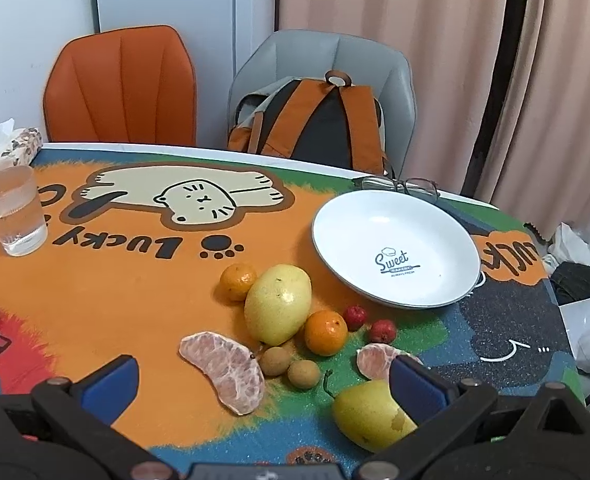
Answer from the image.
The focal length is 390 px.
**Question:** Identify the one closer to the camera: the backpack at (x=311, y=122) or the yellow pear at (x=369, y=414).
1: the yellow pear
2: the backpack
**Answer:** 1

**Question:** Identify the one closer to the camera: the big yellow mango at (x=278, y=305) or the empty white plate at (x=395, y=252).
1: the empty white plate
2: the big yellow mango
**Answer:** 2

**Question:** Identify the one closer to the camera: the spot at pixel (x=68, y=32) or the spot at pixel (x=169, y=310).
1: the spot at pixel (x=68, y=32)
2: the spot at pixel (x=169, y=310)
**Answer:** 2

**Question:** Identify the one closer to the camera: the spot at pixel (x=76, y=286) or the spot at pixel (x=189, y=30).
1: the spot at pixel (x=76, y=286)
2: the spot at pixel (x=189, y=30)
**Answer:** 1

**Question:** Identify the one closer to the camera: the spot at pixel (x=113, y=323) or the spot at pixel (x=460, y=180).
1: the spot at pixel (x=113, y=323)
2: the spot at pixel (x=460, y=180)
**Answer:** 1

**Question:** If I'm looking through this camera, how far away is the spot at pixel (x=563, y=163)?
1: 152.6 centimetres
2: 335.4 centimetres
**Answer:** 1

**Question:** Can you measure the big yellow mango at (x=278, y=305) to the backpack at (x=311, y=122)?
1: 59.8 centimetres
2: 37.2 centimetres
3: 96.0 centimetres
**Answer:** 1

